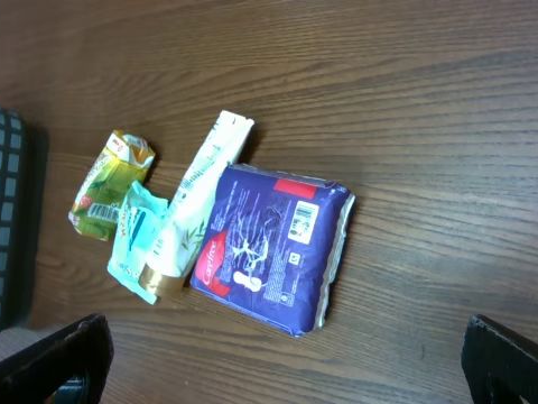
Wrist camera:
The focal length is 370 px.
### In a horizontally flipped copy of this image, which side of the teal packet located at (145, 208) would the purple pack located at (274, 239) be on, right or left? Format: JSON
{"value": "left"}

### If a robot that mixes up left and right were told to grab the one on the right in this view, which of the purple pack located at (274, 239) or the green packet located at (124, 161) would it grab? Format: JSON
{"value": "the green packet"}

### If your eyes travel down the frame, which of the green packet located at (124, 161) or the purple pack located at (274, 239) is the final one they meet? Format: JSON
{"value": "the purple pack"}

